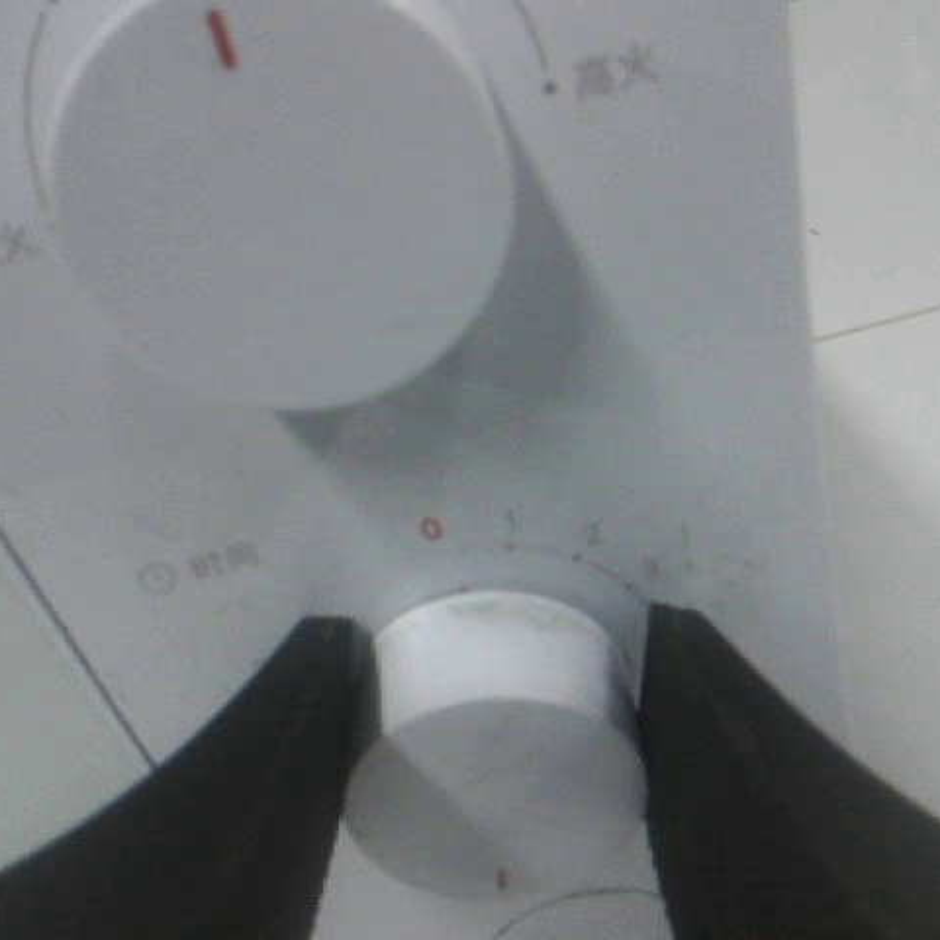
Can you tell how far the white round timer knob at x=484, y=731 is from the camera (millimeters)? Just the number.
106
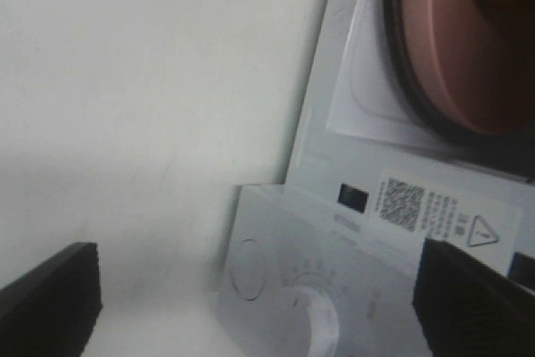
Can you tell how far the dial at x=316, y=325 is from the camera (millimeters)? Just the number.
205
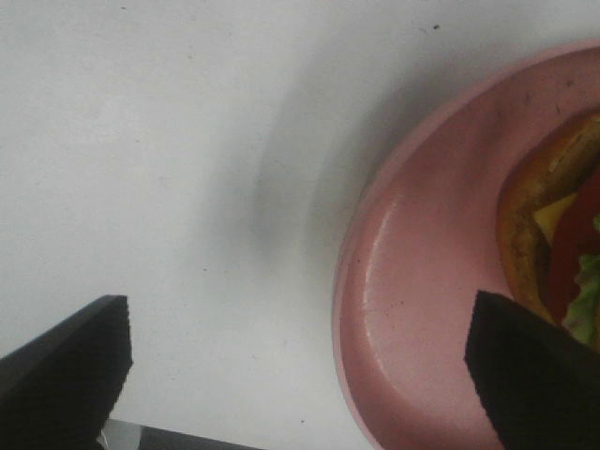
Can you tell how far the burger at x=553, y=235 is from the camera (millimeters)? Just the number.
163
